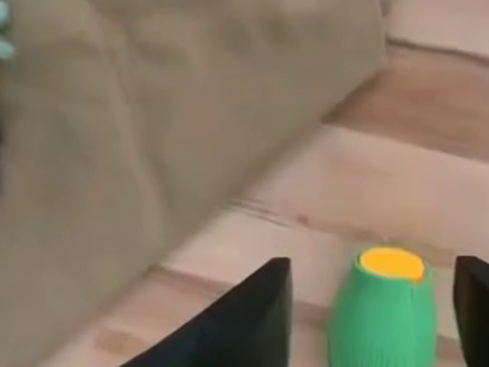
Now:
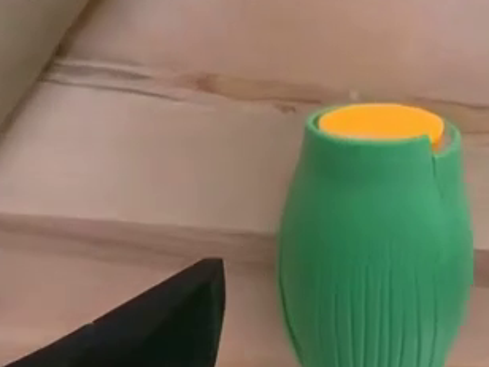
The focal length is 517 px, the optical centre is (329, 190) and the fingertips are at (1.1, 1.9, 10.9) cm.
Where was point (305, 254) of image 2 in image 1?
[343, 330]
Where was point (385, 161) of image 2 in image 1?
[388, 287]
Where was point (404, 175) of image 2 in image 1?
[391, 292]
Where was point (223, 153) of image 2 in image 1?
[306, 258]
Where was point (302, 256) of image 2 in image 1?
[341, 324]
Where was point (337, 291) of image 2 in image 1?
[356, 346]
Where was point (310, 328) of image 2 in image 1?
out of view
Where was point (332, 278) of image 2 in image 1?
[354, 339]
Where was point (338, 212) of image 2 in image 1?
[361, 305]
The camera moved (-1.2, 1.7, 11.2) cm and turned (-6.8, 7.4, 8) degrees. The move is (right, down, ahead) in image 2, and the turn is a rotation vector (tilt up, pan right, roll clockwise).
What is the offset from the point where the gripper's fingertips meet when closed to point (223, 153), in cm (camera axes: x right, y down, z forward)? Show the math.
Match in image 1: (306, 258)
Lens distortion: small
Corrected for the turn = (306, 258) rotated by (6.8, -7.4, -8) degrees = (244, 204)
Parallax in y = 204 − 153 = 51 px
Pixels from centre = 204 − 190 = 14 px
Depth = (focal length × move down − pixels from centre × move ahead) ÷ parallax = (517 × 1.7 − 14 × 11.2) ÷ 51 = (878.9 − 156.8) ÷ 51 = 722.1 ÷ 51 = 14.2 cm
Right of the camera = (x − centre x) × depth ÷ focal length = (223 − 329) × 14.2 ÷ 517 = -2.9 cm
Down from the camera = (y − centre y) × depth ÷ focal length = (153 − 190) × 14.2 ÷ 517 = -1.0 cm
From the fingertips = (right, down, depth) − fingertips = (-2.9, -1.0, 14.2) − (1.1, 1.9, 10.9) = (-4.0, -2.9, 3.3) cm
Would closing now pinch that exact spot? no
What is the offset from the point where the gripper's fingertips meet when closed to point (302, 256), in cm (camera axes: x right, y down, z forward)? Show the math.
Match in image 1: (341, 324)
Lens distortion: small, but the shift is too small to rely on once the turn is undone
Depth ≈ 11.6 cm
Right of the camera = (x − centre x) × depth ÷ focal length = (302 − 329) × 11.6 ÷ 517 = -0.6 cm
Down from the camera = (y − centre y) × depth ÷ focal length = (256 − 190) × 11.6 ÷ 517 = 1.5 cm
From the fingertips = (right, down, depth) − fingertips = (-0.6, 1.5, 11.6) − (1.1, 1.9, 10.9) = (-1.7, -0.4, 0.7) cm
Would closing now pinch that exact spot? maybe
